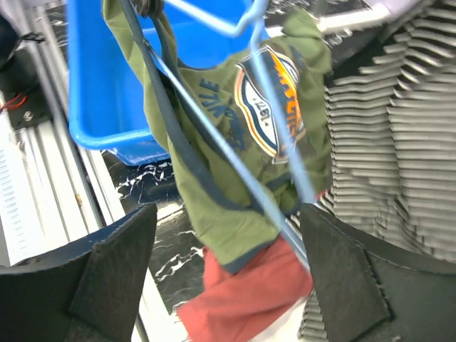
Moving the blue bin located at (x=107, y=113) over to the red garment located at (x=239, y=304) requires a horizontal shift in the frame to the right.
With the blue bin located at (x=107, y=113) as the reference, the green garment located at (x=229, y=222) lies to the right in the picture.
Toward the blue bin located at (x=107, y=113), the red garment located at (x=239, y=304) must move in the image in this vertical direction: up.
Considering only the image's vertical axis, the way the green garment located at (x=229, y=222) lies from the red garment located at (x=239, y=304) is up.
